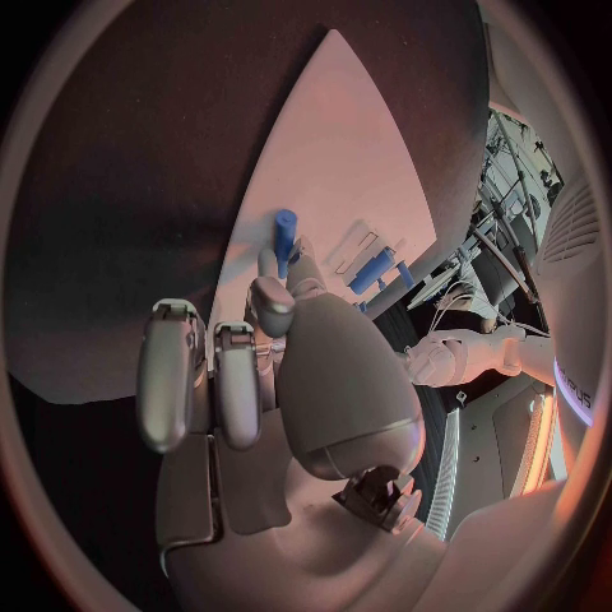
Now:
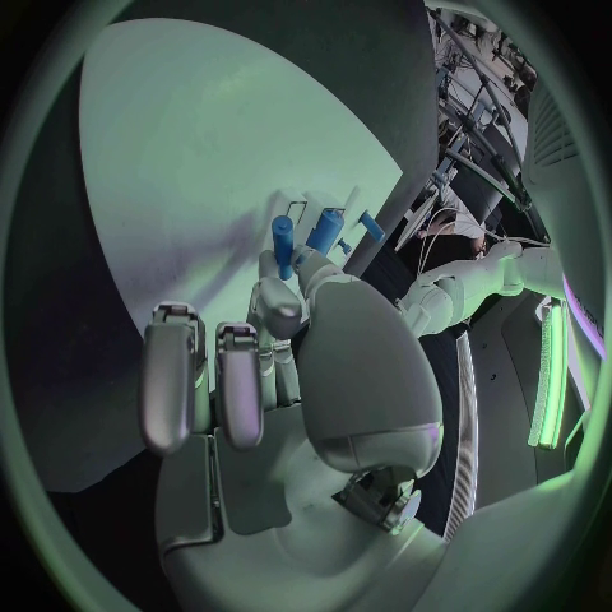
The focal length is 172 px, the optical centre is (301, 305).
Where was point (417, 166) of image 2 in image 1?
[448, 238]
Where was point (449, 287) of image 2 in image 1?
[455, 349]
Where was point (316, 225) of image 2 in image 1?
[377, 255]
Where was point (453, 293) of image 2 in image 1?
[457, 355]
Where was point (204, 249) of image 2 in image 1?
[305, 234]
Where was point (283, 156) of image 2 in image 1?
[375, 197]
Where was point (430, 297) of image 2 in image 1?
[437, 352]
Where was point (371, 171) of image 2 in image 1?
[416, 230]
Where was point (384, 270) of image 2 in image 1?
[393, 324]
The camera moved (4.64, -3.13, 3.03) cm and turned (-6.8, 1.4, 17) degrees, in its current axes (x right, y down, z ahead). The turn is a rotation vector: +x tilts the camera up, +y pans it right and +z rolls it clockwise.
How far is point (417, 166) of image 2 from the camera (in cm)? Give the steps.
Match in image 1: (448, 238)
Lens distortion: too large to triangulate
Estimated depth: about 29.2 cm
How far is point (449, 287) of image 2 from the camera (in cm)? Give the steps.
Match in image 1: (455, 349)
Lens distortion: too large to triangulate
Estimated depth: about 29.6 cm
